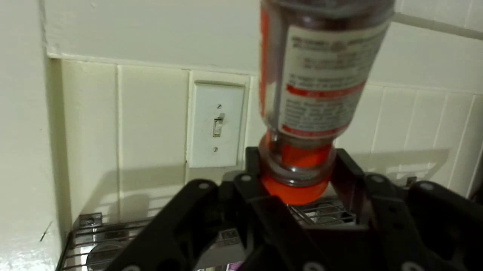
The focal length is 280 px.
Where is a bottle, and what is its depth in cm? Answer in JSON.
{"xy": [322, 34], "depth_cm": 8.5}
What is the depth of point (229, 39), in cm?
33.4
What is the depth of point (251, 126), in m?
0.385
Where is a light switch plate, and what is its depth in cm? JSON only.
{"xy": [217, 89], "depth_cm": 35.2}
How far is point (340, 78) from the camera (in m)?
0.096
